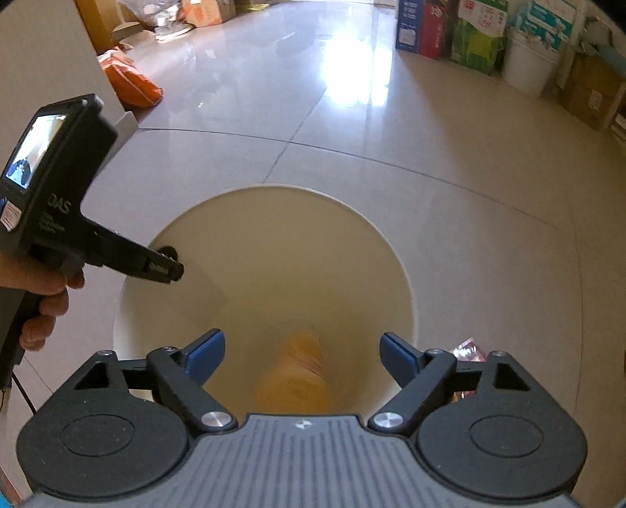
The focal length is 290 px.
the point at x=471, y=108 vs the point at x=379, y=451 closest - The point at x=379, y=451.
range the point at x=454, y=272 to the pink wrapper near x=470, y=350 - 6.6 in.
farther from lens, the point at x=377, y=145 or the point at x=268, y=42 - The point at x=268, y=42.
